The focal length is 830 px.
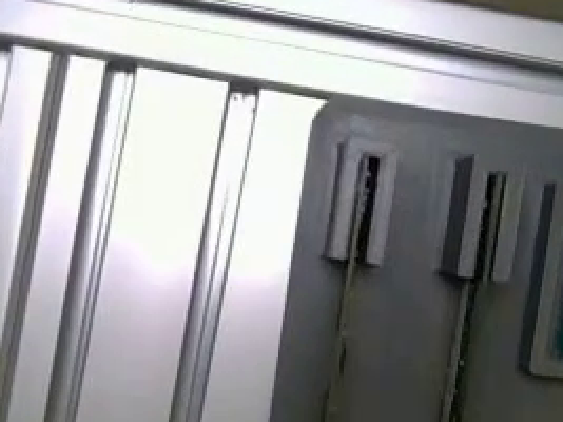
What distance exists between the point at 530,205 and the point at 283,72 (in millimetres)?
86

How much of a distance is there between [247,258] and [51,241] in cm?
6.2

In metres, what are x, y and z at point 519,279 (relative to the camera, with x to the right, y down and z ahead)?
(0.072, 0.021, 0.255)

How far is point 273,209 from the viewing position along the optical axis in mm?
261

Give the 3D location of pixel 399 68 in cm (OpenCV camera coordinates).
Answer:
(3.7, -4.4, 26.5)

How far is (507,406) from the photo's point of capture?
0.254 metres

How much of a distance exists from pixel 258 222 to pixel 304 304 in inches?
1.16

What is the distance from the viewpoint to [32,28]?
0.853 ft

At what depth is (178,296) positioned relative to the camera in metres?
0.259

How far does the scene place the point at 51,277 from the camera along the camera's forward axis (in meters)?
0.257

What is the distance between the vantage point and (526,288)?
255 millimetres

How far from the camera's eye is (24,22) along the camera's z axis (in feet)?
0.853

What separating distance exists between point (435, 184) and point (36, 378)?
13.8cm

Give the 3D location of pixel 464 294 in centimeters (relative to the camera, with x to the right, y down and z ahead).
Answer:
(5.3, 2.4, 24.2)

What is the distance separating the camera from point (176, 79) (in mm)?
263

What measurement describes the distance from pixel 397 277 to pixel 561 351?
0.053 metres

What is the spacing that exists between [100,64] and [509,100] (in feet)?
0.422

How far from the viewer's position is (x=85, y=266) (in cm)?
26.0
